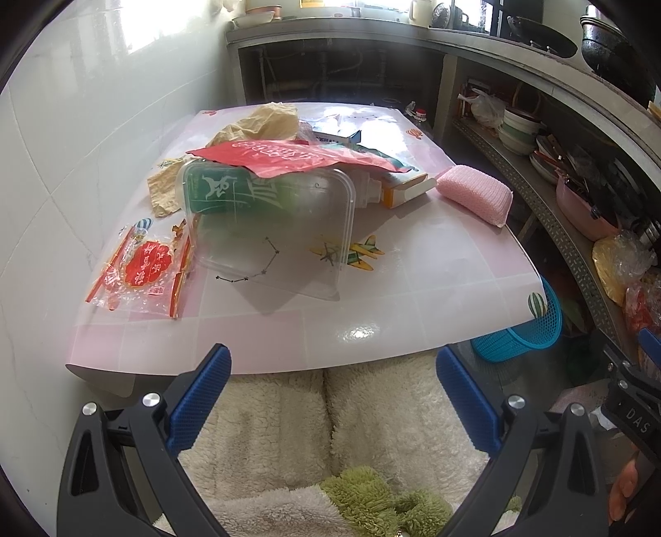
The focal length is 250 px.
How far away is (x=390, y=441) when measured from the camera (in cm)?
17.6

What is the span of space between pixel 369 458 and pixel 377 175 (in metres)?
0.275

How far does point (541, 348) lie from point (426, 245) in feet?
1.564

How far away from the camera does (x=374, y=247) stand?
255mm

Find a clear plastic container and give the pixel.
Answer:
(272, 231)

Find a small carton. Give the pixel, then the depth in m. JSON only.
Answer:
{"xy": [407, 188], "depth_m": 0.276}

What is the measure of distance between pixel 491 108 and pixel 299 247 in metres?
1.074

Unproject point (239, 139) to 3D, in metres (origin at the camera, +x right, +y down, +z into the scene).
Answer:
(-0.121, -0.184, 0.287)

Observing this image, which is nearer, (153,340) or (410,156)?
(153,340)

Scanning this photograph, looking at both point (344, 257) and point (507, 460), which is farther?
point (344, 257)

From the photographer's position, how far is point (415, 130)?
453 millimetres

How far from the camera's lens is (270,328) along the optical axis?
204 mm

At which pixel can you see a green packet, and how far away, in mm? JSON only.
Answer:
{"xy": [218, 190], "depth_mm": 247}

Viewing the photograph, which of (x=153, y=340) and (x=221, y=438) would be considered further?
(x=153, y=340)

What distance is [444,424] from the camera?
0.172 m

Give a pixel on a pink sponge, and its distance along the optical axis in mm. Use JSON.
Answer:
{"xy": [474, 193], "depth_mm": 271}

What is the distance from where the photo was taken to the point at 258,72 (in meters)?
1.141

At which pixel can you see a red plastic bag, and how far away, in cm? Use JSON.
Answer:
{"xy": [288, 157], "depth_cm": 16.4}

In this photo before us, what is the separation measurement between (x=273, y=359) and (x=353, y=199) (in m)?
0.163

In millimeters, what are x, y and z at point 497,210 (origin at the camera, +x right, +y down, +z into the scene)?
(206, -83, 259)

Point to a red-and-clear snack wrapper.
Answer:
(142, 266)

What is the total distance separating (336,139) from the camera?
355mm

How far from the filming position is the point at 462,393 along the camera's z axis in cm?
8.1
